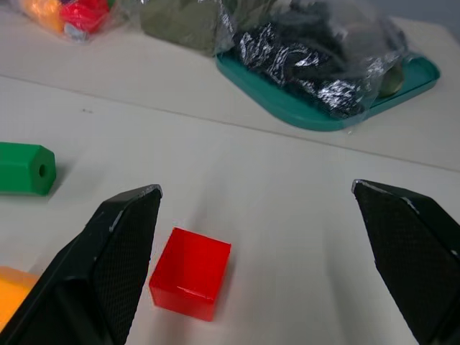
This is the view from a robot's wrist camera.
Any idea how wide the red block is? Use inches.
1.1 inches.
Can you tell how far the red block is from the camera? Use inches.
4.6 inches.
